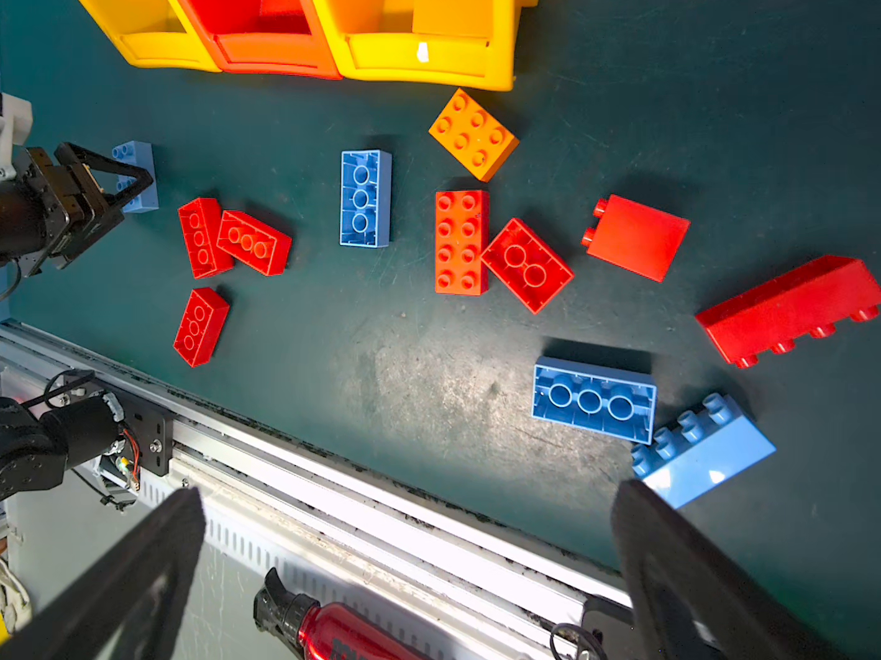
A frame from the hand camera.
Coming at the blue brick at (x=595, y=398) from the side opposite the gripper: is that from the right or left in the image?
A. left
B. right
B. right
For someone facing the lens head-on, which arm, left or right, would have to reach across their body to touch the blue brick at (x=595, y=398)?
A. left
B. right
B. right
